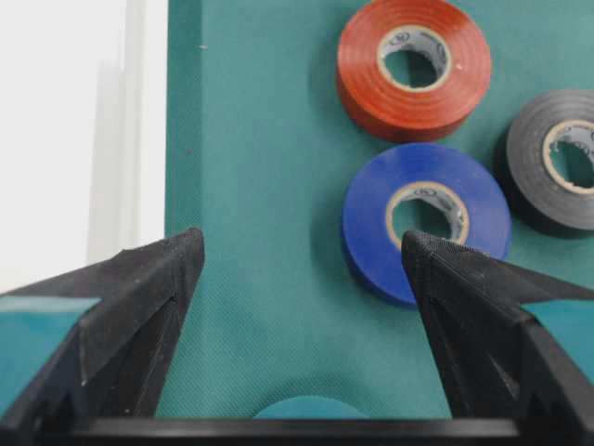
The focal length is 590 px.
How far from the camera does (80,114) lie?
29.3 centimetres

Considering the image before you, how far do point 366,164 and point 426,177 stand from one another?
0.028 metres

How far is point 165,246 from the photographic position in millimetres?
145

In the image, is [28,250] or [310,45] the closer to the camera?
[28,250]

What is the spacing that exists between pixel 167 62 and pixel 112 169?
0.206ft

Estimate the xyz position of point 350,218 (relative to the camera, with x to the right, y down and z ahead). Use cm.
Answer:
(2.9, 0.0, 26.5)

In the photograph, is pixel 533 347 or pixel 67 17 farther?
pixel 67 17

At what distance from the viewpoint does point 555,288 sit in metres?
0.106

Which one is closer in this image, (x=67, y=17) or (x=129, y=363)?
(x=129, y=363)

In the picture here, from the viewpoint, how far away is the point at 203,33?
12.10 inches

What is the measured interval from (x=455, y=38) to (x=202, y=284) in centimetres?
17.2

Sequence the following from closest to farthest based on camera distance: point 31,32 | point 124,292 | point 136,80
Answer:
1. point 124,292
2. point 136,80
3. point 31,32

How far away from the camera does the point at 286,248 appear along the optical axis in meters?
0.278

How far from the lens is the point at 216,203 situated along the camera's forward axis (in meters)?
0.282

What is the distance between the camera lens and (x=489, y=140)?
0.299 metres

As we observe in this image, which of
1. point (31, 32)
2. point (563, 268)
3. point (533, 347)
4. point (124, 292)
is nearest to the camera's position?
point (533, 347)

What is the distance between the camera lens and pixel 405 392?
0.261 meters

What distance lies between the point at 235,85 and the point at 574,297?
22.9 centimetres

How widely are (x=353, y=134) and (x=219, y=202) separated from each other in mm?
75

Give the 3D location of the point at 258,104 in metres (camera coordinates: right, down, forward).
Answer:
(-0.014, -0.058, 0.298)

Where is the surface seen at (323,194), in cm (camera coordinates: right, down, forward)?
(1.8, -1.2, 28.6)

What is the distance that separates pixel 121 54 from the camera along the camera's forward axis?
303 millimetres

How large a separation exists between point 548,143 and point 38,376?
0.259 meters
